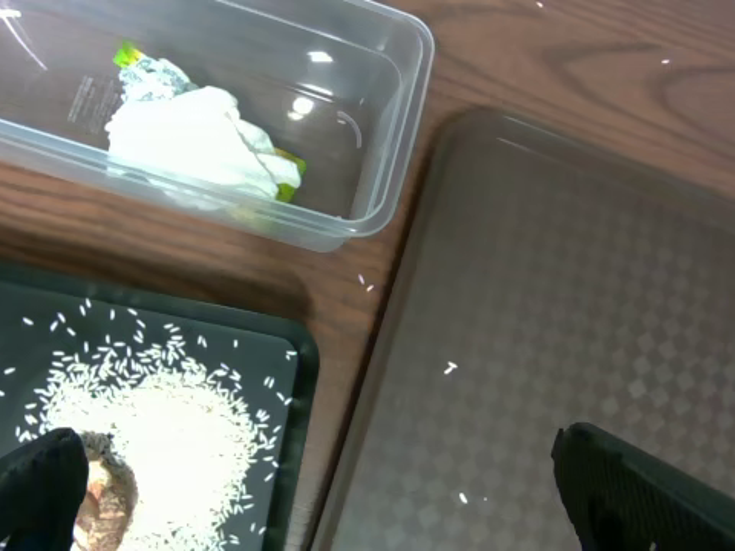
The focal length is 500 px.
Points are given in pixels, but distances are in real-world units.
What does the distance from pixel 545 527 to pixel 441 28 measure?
376 mm

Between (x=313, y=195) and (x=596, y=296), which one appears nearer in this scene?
(x=313, y=195)

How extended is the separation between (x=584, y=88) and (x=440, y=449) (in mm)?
306

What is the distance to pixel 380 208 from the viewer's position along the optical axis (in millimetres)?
259

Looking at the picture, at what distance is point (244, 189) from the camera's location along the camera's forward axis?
1.008 ft

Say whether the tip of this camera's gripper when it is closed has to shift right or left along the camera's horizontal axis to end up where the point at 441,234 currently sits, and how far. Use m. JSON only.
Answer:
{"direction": "right", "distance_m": 0.062}

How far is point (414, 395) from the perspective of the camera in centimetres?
34.1

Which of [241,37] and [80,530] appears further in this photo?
[241,37]

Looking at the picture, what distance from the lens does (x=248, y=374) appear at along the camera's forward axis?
32.0 cm

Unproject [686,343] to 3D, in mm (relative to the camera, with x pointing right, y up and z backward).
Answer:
(236, -51, -390)

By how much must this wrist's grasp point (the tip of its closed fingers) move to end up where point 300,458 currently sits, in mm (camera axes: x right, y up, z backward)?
(-33, -82, -217)

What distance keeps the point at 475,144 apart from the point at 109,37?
11.06 inches

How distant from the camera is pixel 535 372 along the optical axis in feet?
1.188

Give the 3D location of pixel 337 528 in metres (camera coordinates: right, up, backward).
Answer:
(-0.020, -0.162, -0.316)

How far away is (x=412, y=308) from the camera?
0.352m

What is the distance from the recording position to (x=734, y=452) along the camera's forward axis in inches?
15.02

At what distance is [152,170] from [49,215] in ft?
0.372

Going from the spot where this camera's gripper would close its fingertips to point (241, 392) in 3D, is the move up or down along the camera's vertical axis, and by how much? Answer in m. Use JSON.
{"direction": "down", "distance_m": 0.042}

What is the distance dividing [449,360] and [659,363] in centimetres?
16.0

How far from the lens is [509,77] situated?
0.405 meters

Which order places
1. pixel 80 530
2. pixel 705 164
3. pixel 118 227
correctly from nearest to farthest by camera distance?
pixel 80 530 → pixel 118 227 → pixel 705 164

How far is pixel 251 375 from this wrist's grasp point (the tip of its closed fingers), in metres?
0.237

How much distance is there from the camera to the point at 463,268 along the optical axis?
36.5 centimetres

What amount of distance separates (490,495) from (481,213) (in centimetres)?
19.6

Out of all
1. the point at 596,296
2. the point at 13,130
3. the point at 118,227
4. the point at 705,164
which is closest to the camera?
the point at 13,130

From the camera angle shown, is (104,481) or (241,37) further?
(241,37)

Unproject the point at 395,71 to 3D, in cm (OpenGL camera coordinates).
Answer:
(1.7, 12.6, -30.9)
